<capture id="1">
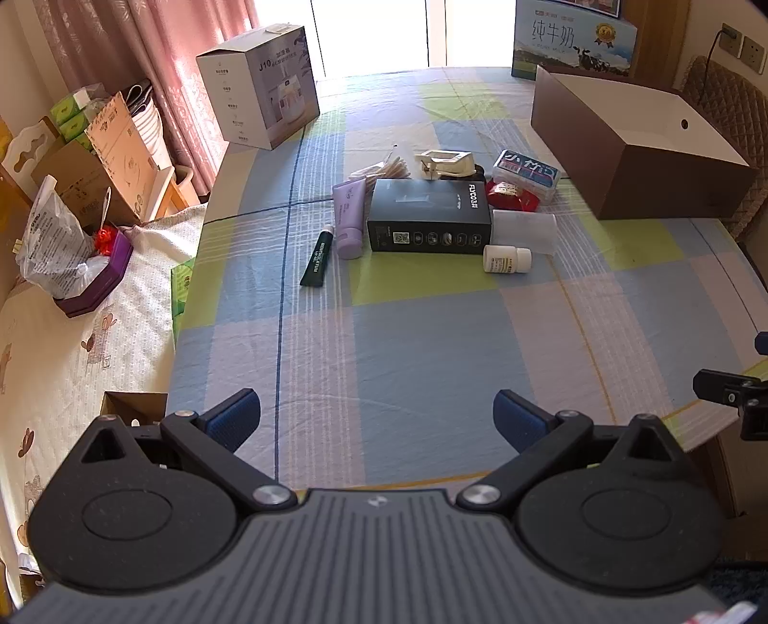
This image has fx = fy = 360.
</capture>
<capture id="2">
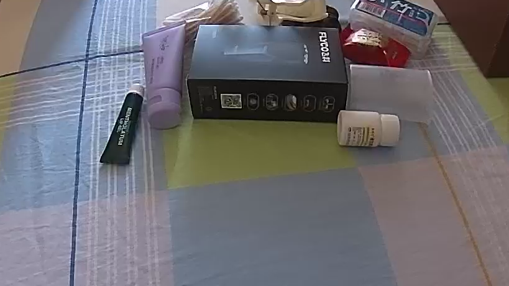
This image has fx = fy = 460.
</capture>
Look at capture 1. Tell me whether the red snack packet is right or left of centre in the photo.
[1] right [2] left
[1]
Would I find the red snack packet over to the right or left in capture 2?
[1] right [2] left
[1]
